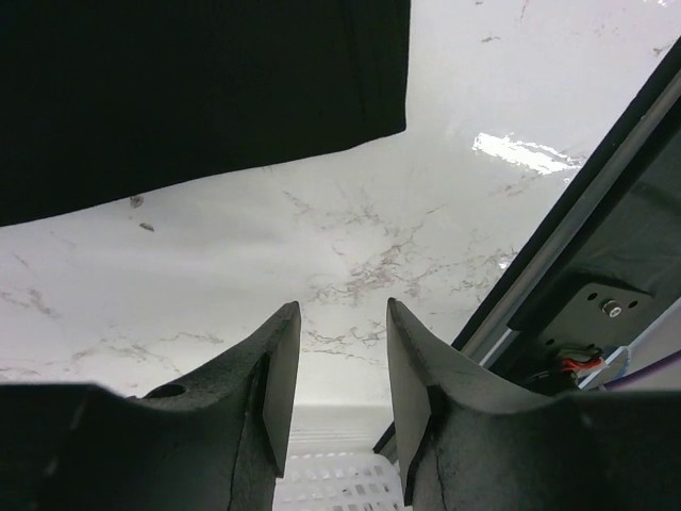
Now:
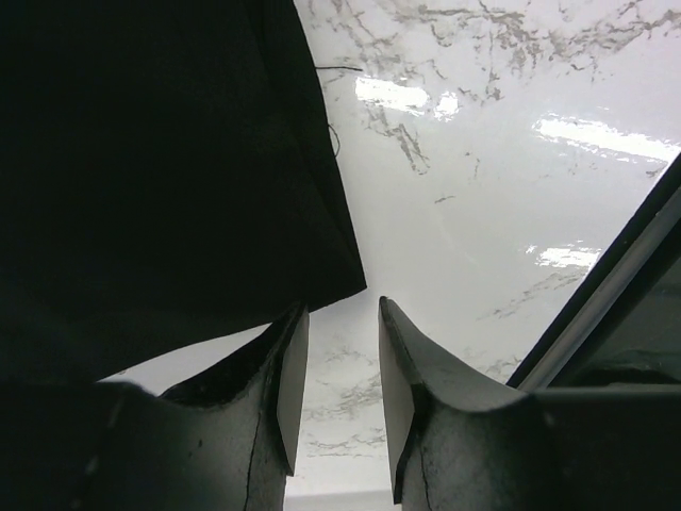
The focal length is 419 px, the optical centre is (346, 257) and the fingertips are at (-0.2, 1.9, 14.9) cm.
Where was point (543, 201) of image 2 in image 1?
[569, 63]
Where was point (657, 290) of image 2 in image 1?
[637, 187]
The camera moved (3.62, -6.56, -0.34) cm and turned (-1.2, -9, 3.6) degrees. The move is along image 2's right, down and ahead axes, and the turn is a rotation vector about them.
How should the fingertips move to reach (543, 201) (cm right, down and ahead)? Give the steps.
Match in image 1: (569, 63)
Lens distortion: small
Without the rotation = (569, 63) rotated by (1.2, 9, -3.6) degrees = (650, 14)
Disparity in y = 14 - 201 = -187 px
Pixels from centre = 14 - 257 = -243 px
Depth = (focal length * move down - pixels from centre * move ahead) / disparity = (419 * (-6.56) - (-243) * (-0.34)) / (-187) = (-2748.64 - 82.62) / (-187) = -2831.26 / (-187) = 15.1 cm
Right of the camera = (x - centre x) * depth / focal length = (543 - 346) * 15.1 / 419 = 7.1 cm
Down from the camera = (y - centre y) * depth / focal length = (201 - 257) * 15.1 / 419 = -2.0 cm
From the fingertips = (right, down, depth) - fingertips = (7.1, -2.0, 15.1) - (-0.2, 1.9, 14.9) = (7.3, -3.9, 0.2) cm
Between the fingers? no
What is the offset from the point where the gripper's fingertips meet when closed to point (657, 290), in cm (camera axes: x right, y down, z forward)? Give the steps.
Match in image 1: (637, 187)
Lens distortion: small
Without the rotation = (637, 187) rotated by (1.2, 9, -3.6) degrees = (743, 145)
Disparity in y = 145 - 290 = -145 px
Pixels from centre = 145 - 257 = -112 px
Depth = (focal length * move down - pixels from centre * move ahead) / disparity = (419 * (-6.56) - (-112) * (-0.34)) / (-145) = (-2748.64 - 38.08) / (-145) = -2786.72 / (-145) = 19.2 cm
Right of the camera ~ 14.5 cm
Down from the camera ~ 1.5 cm
From the fingertips = (right, down, depth) - fingertips = (14.5, 1.5, 19.2) - (-0.2, 1.9, 14.9) = (14.7, -0.4, 4.3) cm
Between the fingers? no
